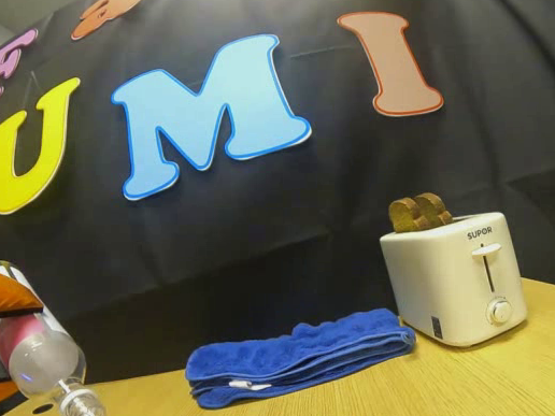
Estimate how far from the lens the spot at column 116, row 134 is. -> 681 millimeters
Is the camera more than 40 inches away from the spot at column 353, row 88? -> no
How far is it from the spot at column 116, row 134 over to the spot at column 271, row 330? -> 566 millimeters
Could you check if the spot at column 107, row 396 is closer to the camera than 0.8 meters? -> yes
